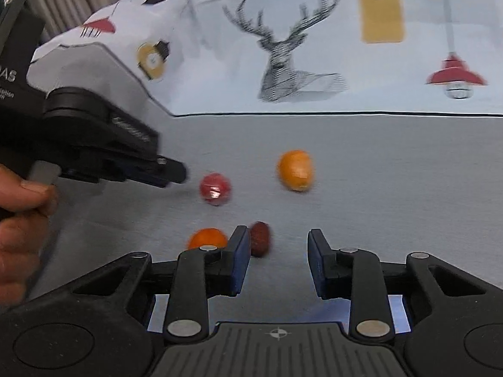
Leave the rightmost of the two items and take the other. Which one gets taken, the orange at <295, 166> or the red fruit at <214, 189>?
the red fruit
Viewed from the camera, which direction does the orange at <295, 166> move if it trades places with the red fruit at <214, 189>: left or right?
left
